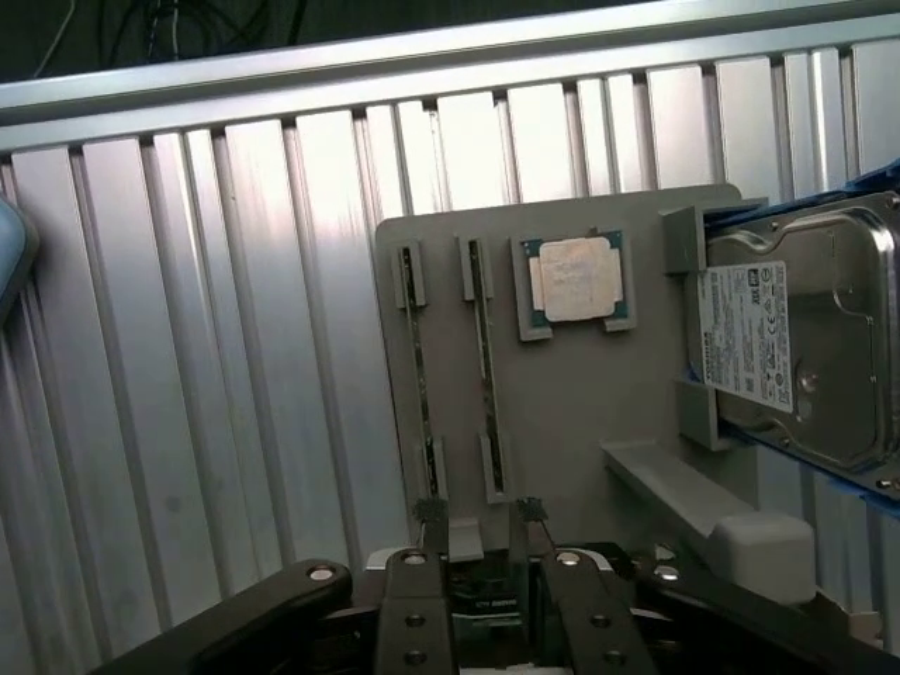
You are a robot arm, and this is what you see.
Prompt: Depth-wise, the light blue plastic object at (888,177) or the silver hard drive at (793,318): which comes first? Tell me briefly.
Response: Closer: the light blue plastic object

